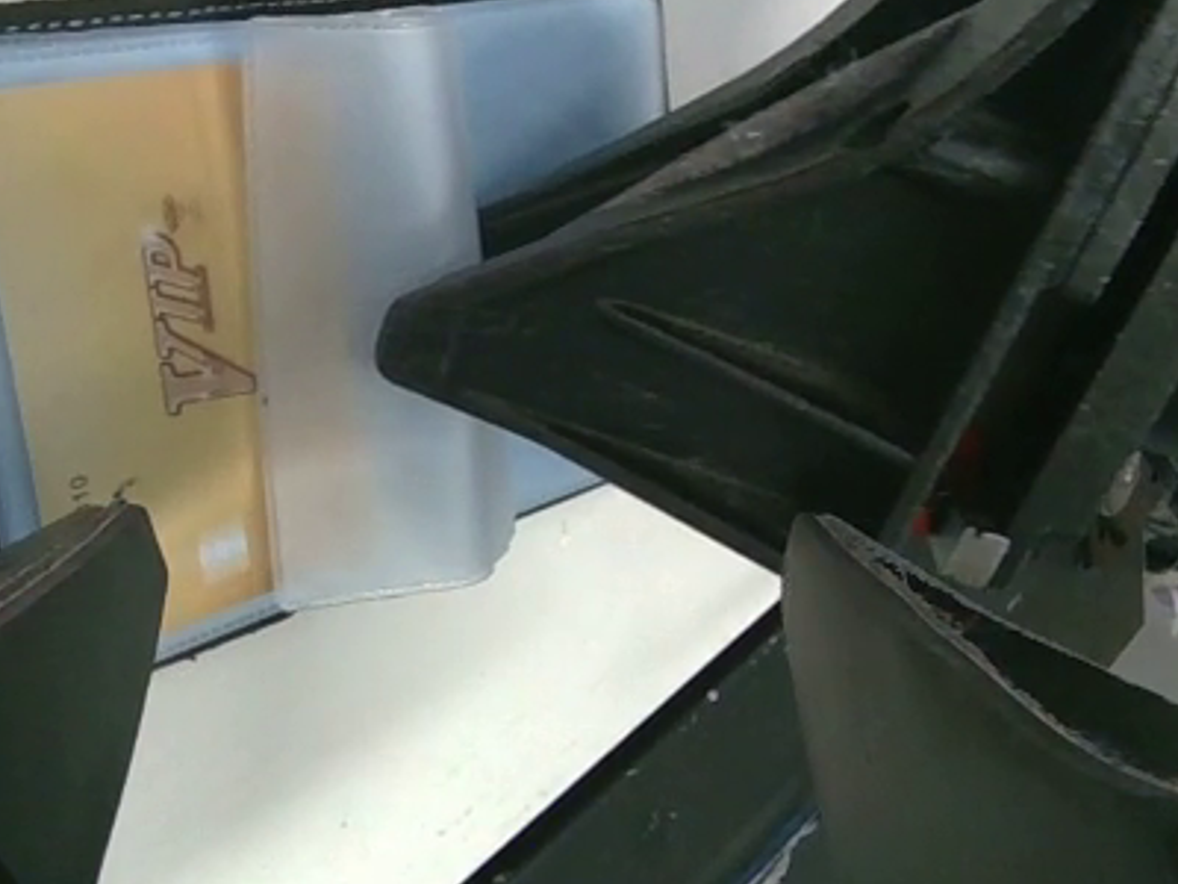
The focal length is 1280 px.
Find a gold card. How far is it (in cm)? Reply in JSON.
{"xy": [101, 154], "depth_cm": 18.0}
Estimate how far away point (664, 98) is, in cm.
25.8
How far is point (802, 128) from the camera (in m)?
0.18
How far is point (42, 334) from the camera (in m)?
0.18
